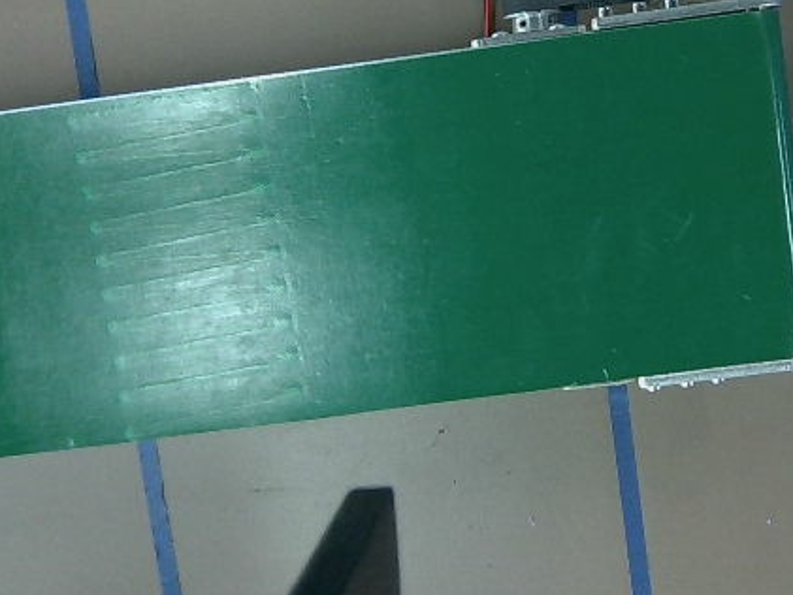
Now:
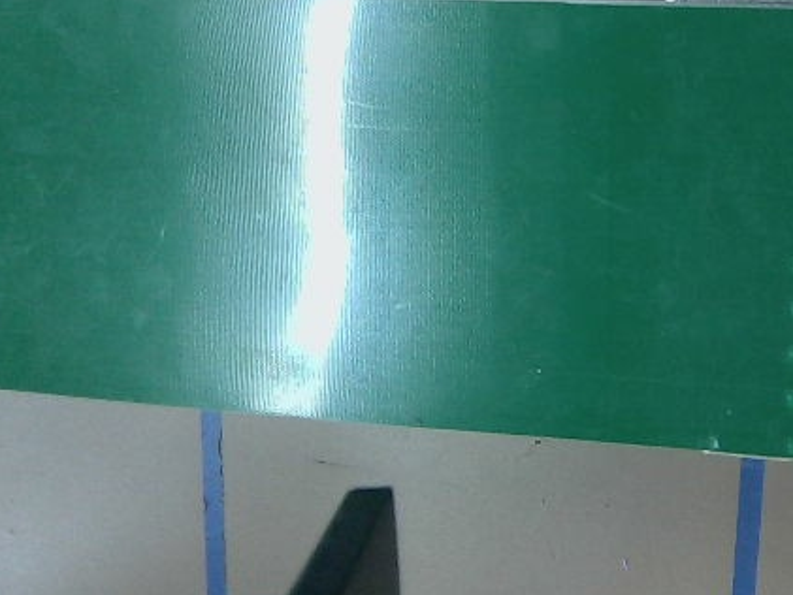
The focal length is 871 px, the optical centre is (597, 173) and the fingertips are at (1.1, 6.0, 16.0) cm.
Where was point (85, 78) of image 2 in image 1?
[3, 183]
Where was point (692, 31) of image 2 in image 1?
[496, 65]
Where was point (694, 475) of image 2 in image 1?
[572, 429]
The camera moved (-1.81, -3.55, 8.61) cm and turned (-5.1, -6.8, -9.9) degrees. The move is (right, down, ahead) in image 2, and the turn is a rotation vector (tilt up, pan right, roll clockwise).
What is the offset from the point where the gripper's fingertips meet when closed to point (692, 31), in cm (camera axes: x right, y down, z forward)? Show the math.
Match in image 1: (496, 65)
Lens distortion: small
With the camera's turn undone = (496, 65) rotated by (5.1, 6.8, 9.9) degrees = (626, -21)
Shift in x = 626 − 692 = -66 px
Pixels from centre = 626 − 597 = 29 px
Depth = (focal length × move right − pixels from centre × move ahead) ÷ shift = (871 × (-1.81) − 29 × 8.61) ÷ (-66) = (-1576.51 − 249.69) ÷ (-66) = -1826.2 ÷ (-66) = 27.7 cm
Right of the camera = (x − centre x) × depth ÷ focal length = (692 − 597) × 27.7 ÷ 871 = 3.0 cm
Down from the camera = (y − centre y) × depth ÷ focal length = (31 − 173) × 27.7 ÷ 871 = -4.5 cm
From the fingertips = (right, down, depth) − fingertips = (3.0, -4.5, 27.7) − (1.1, 6.0, 16.0) = (1.9, -10.5, 11.7) cm
Is that point where the fingertips would close? no
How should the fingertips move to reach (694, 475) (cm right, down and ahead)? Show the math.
Match in image 1: (572, 429)
Lens distortion: small
With the camera's turn undone = (572, 429) rotated by (5.1, 6.8, 9.9) degrees = (638, 348)
Shift in y = 348 − 475 = -127 px
Pixels from centre = 348 − 173 = 175 px
Depth = (focal length × move down − pixels from centre × move ahead) ÷ shift = (871 × (-3.55) − 175 × 8.61) ÷ (-127) = (-3092.05 − 1506.75) ÷ (-127) = -4598.8 ÷ (-127) = 36.2 cm
Right of the camera = (x − centre x) × depth ÷ focal length = (694 − 597) × 36.2 ÷ 871 = 4.0 cm
Down from the camera = (y − centre y) × depth ÷ focal length = (475 − 173) × 36.2 ÷ 871 = 12.6 cm
From the fingertips = (right, down, depth) − fingertips = (4.0, 12.6, 36.2) − (1.1, 6.0, 16.0) = (2.9, 6.6, 20.2) cm
Is that point where the fingertips would close? no
